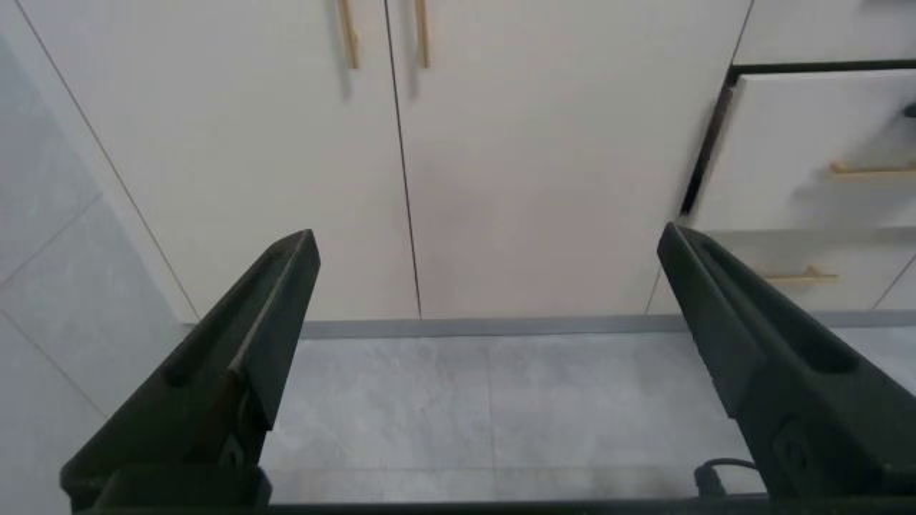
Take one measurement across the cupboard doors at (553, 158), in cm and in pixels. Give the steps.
Actual size ≈ 40.7 cm
Edge pixels: (405, 158), (692, 158)
Size in the image = 692 - 405 = 287 px
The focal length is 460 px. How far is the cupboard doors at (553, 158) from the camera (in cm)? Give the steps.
Depth = focal length * actual size / size in the image = 460 * 40.7 / 287 = 65.2 cm
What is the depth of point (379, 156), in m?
0.645
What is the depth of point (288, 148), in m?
0.631
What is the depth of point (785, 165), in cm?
67.0
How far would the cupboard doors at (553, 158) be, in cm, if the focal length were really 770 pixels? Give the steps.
Depth = focal length * actual size / size in the image = 770 * 40.7 / 287 = 109.2 cm
